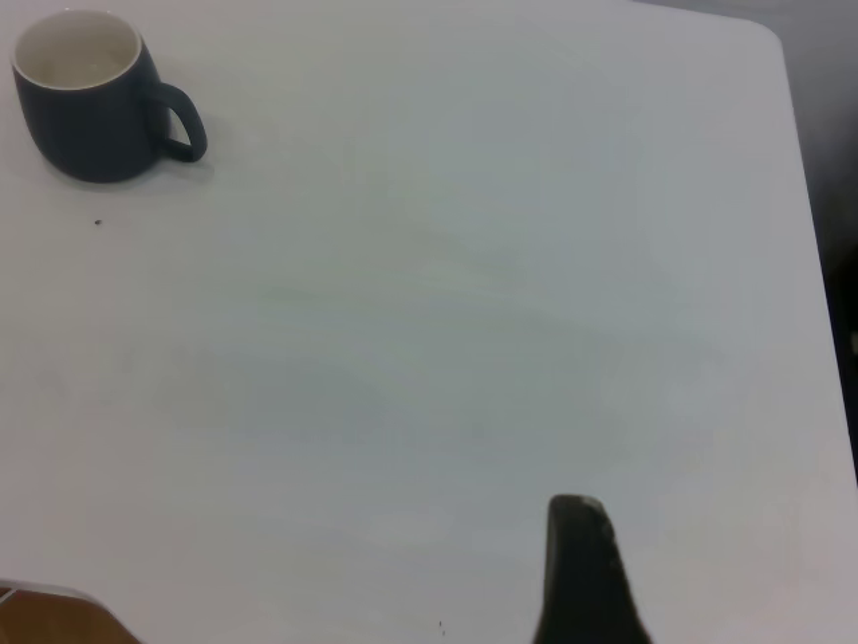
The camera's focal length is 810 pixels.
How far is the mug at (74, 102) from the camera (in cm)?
53.2
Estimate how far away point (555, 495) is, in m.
0.494
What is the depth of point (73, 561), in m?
0.454
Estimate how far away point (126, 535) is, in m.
0.463
